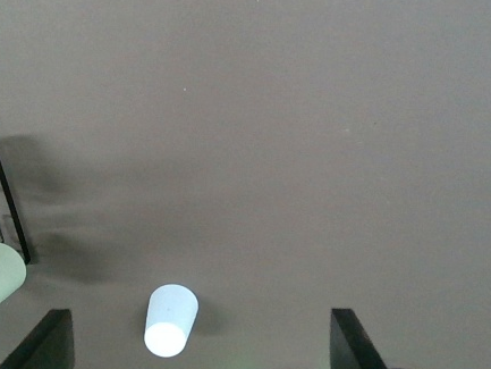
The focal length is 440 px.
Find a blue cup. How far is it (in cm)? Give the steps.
Position in the image: (170, 319)
Endpoints: (160, 357), (178, 285)
Size in the image = √((178 − 160)² + (357 − 285)²) = 74 px
Physical size ≈ 10.6 cm
Distance = focal length × physical size ÷ size in the image = 440 × 10.6 ÷ 74 = 63.0 cm
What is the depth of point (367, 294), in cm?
66.7
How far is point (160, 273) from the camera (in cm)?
66.5
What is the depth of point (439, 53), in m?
0.55
